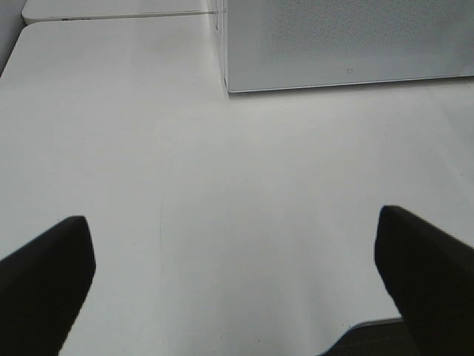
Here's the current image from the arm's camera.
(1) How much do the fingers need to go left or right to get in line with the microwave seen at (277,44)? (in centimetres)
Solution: 5.8 to the right
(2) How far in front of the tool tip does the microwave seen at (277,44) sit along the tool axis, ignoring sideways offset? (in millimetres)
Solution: 384
